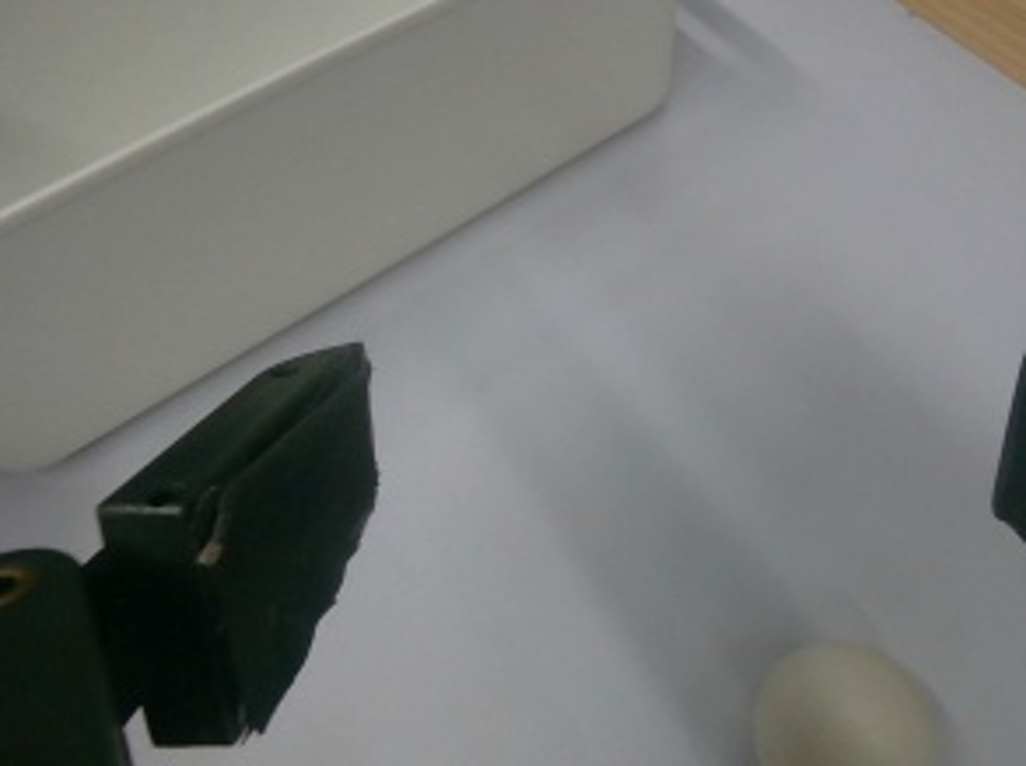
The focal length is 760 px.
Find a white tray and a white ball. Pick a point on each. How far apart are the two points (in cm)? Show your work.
White tray: at (71, 89), depth ~ 24.3 cm
White ball: at (842, 715), depth ~ 16.2 cm
Difference in the image plane ~ 27.5 cm
Depth difference = 24.3 - 16.2 = 8.1 cm
Straight-line distance = sqrt(difference in the image plane**2 + depth difference**2) = sqrt(27.5**2 + 8.1**2) = 28.7 cm
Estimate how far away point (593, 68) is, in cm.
25.1
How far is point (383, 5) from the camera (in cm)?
28.9
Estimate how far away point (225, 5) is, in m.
0.253
